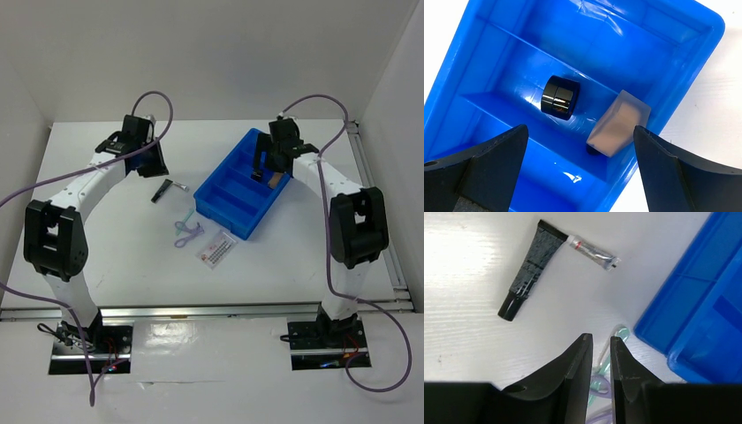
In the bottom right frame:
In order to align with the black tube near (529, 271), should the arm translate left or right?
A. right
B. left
B
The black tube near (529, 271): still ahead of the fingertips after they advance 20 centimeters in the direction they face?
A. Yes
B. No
B
